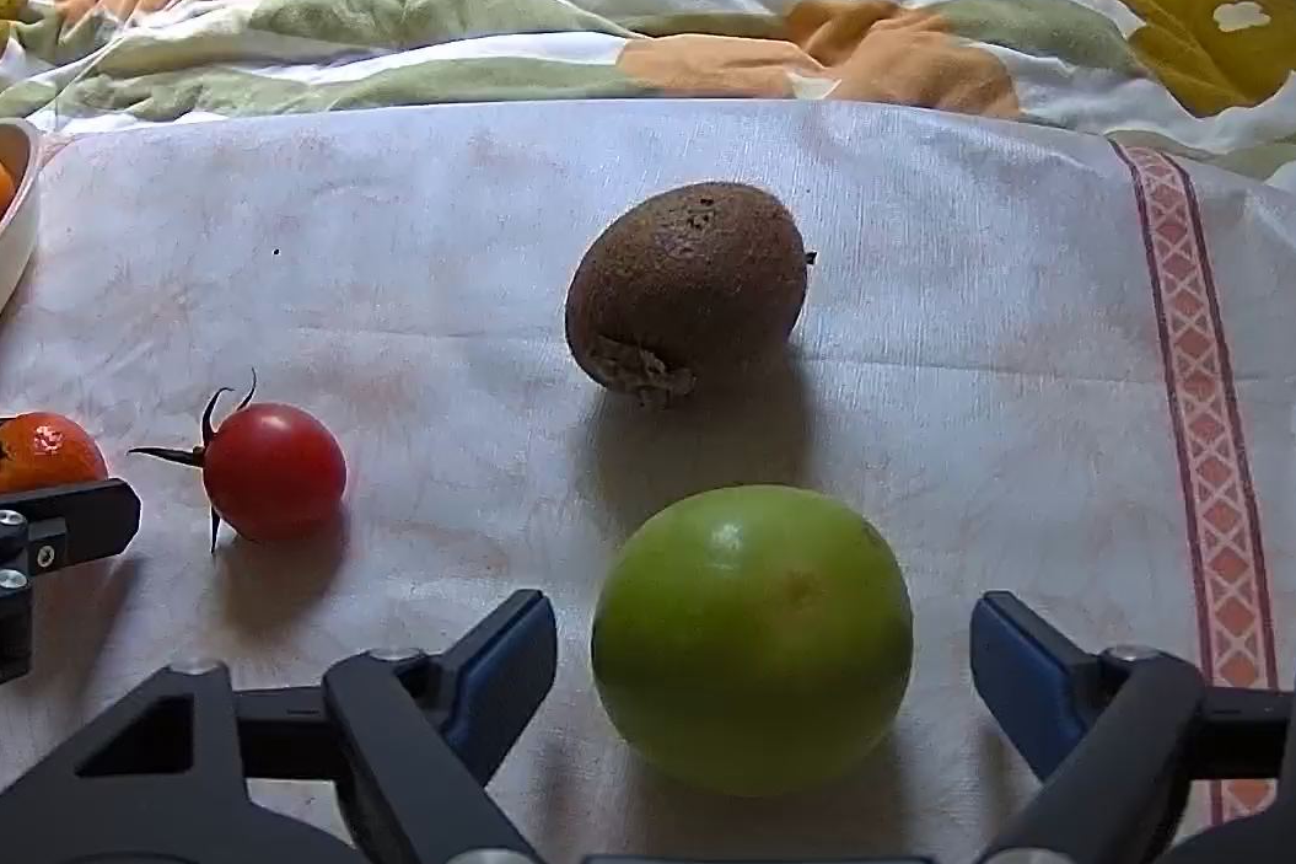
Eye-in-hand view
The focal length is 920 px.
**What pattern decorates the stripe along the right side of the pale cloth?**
The stripe bears a pattern of crisscrossing light lines forming reddish diamond shapes.

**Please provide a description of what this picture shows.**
The picture shows a robotic gripper positioned around a round green fruit on a pale cloth, with a brown kiwi, a small red tomato and an orange fruit nearby.

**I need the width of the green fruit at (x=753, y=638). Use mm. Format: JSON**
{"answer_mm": 45}

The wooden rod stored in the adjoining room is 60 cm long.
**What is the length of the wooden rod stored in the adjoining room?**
The wooden rod is 60 cm long.

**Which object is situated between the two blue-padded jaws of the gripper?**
A round green fruit is situated between the two jaws.

